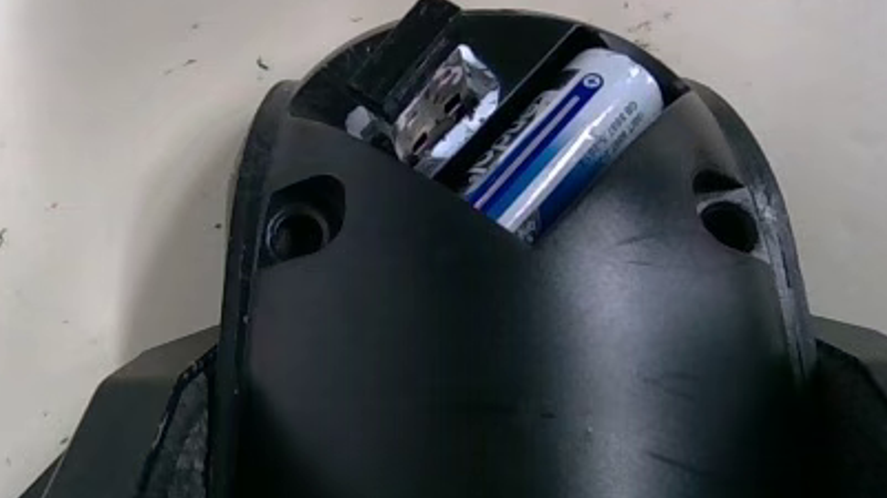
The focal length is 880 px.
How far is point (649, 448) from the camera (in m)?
0.079
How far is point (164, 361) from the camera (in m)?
0.082
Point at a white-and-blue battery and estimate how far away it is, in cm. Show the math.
Position in the image: (580, 122)
Edge pixels: (527, 107), (599, 176)
Apparent span = √((599 − 527)² + (176 − 107)²) = 100 px
Physical span ≈ 1.1 cm
Distance = focal length × physical span ÷ apparent span = 880 × 1.1 ÷ 100 = 9.7 cm
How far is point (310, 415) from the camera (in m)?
0.078
